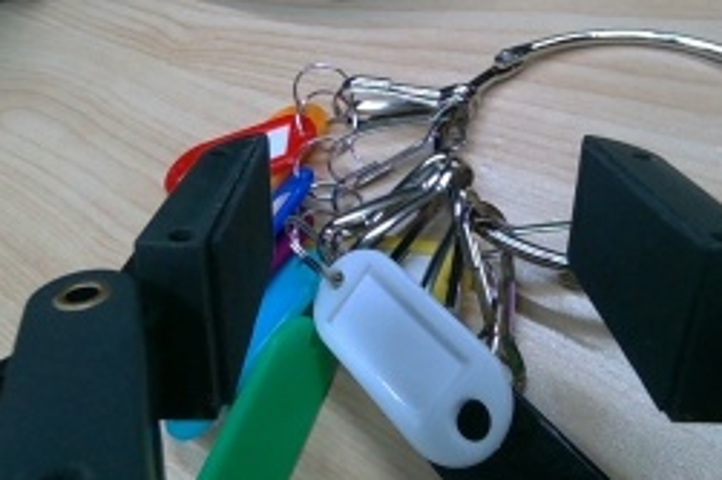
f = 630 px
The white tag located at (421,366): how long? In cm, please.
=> 4.1 centimeters
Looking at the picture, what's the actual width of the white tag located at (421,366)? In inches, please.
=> 0.8 inches
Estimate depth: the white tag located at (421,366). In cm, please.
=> 11.1 centimeters
